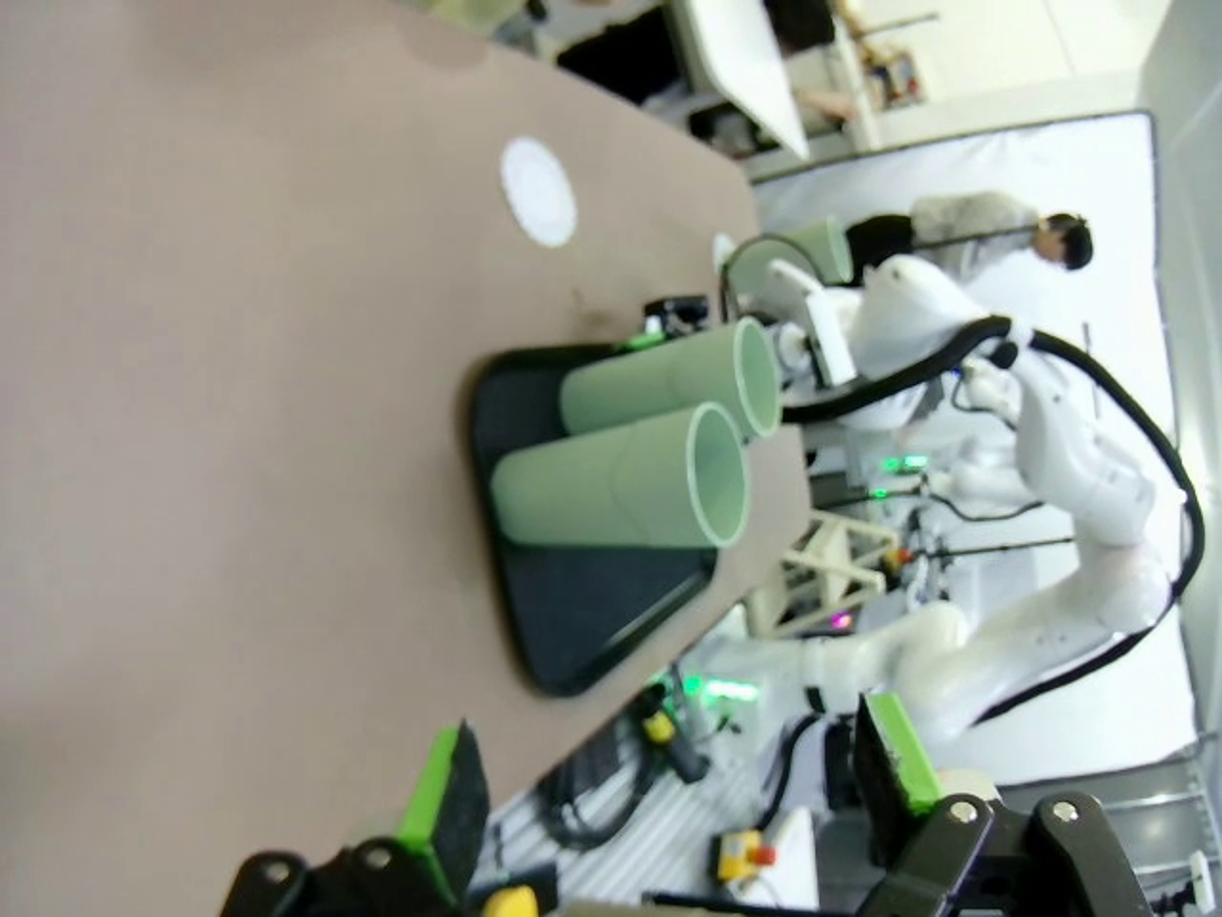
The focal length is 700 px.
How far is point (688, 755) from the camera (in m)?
0.888
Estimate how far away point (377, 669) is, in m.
0.378
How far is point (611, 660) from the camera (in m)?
0.566
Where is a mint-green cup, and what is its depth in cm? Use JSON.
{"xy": [659, 482], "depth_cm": 39.0}
